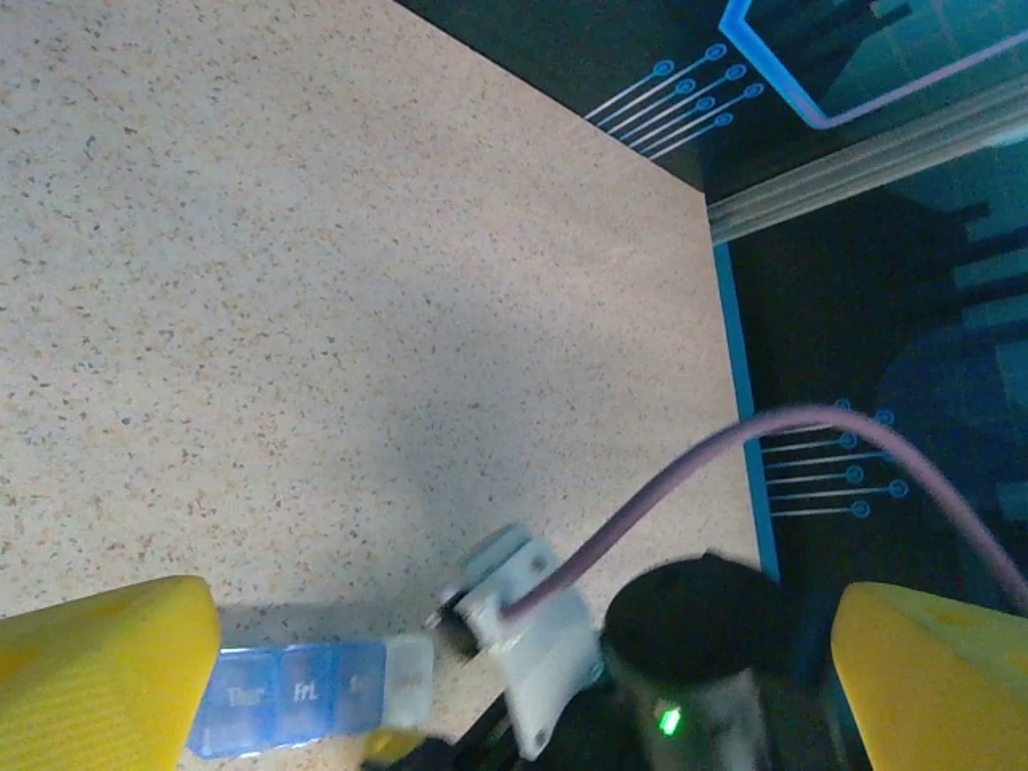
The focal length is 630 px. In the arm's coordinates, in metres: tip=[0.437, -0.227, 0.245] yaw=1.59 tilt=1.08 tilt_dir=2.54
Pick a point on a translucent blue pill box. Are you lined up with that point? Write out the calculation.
Translucent blue pill box: at (297, 694)
Where the gripper would land, going straight down: (94, 601)
Error right in the image ~ 0.087 m
Error up in the image ~ -0.041 m
Image right, in the arm's axes = (cos(yaw), sin(yaw)) = (cos(1.59), sin(1.59)) = (-0.019, 1.000)
Image up, in the arm's axes = (-sin(yaw), cos(yaw)) = (-1.000, -0.019)
Move = error right * image right + error up * image up = 0.087 * (-0.019, 1.000) + (-0.041) * (-1.000, -0.019) = (0.039, 0.088) m
Target = tip + move = (0.437, -0.227) + (0.039, 0.088) = (0.476, -0.139) m
Length of the move = sqrt(0.039**2 + 0.088**2) = 0.096 m
Lined up (within 0.02 m)? 0.096 >= 0.02, so no
